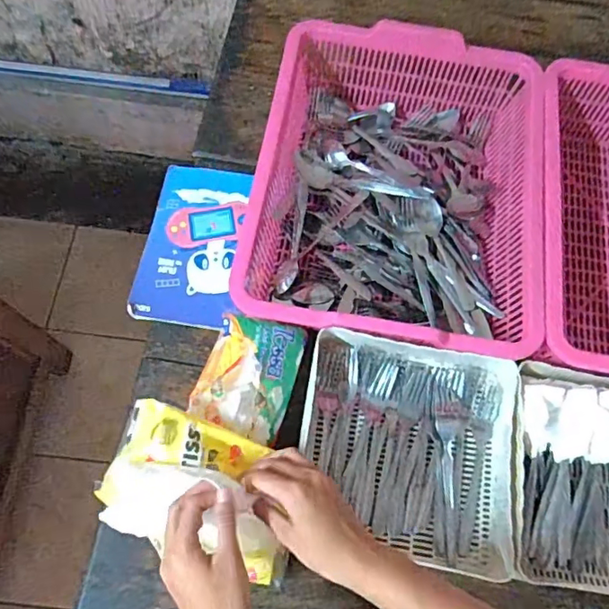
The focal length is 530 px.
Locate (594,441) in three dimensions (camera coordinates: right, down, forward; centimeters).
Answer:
(29.5, 14.0, 53.9)

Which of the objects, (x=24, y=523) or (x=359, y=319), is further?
(x=24, y=523)

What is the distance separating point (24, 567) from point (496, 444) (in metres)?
1.019

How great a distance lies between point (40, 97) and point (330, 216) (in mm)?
1116

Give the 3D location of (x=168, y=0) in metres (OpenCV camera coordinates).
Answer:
(-0.294, -0.658, 1.143)

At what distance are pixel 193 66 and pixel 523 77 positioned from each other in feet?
3.050

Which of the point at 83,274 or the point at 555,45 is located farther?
the point at 83,274

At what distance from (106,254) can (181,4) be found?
617 mm

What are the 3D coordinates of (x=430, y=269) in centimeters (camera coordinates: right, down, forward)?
(14.4, -4.0, 60.5)

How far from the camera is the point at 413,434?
1.861ft

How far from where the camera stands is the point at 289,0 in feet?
2.595

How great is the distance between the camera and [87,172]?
57.79 inches

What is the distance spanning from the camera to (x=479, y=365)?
1.934ft

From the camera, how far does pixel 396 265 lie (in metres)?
0.622

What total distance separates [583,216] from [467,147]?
16.9 cm

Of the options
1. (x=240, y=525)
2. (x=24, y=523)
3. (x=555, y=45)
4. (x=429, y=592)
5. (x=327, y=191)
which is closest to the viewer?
(x=429, y=592)

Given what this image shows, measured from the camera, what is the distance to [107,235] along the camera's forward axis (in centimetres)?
137.4

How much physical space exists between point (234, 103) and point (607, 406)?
0.579 metres

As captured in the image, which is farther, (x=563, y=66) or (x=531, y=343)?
(x=563, y=66)

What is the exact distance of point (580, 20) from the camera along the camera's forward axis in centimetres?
80.2

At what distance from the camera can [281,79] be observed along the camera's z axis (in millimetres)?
615

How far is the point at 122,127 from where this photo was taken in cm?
139.6

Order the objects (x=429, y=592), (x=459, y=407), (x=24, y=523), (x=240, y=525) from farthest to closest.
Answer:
1. (x=24, y=523)
2. (x=459, y=407)
3. (x=240, y=525)
4. (x=429, y=592)
